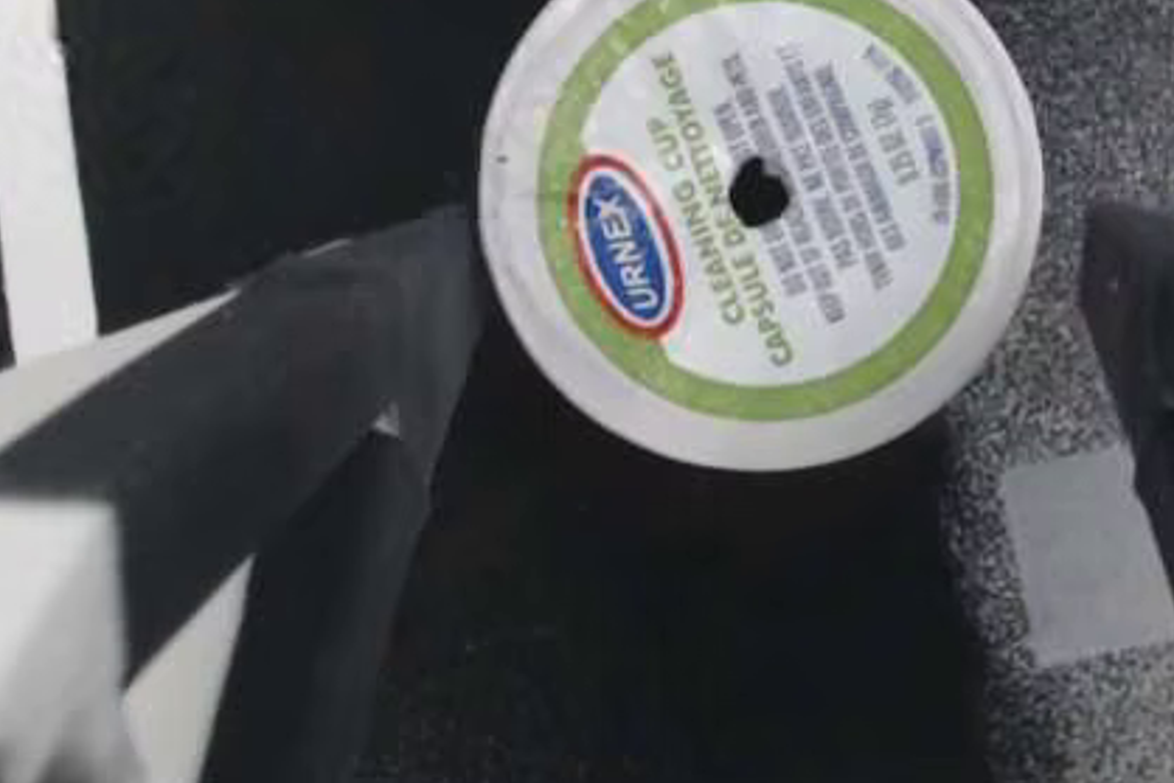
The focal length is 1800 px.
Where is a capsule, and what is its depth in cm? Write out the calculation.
Position in the image: (762, 186)
Opposite edges: (481, 190), (1040, 190)
Apparent size = 1040 - 481 = 559 px
Actual size ≈ 4.9 cm
Depth = focal length · actual size / apparent size = 1800 · 4.9 / 559 = 15.8 cm
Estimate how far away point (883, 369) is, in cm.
15.4
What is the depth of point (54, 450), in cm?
7.5
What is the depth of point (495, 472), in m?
0.186
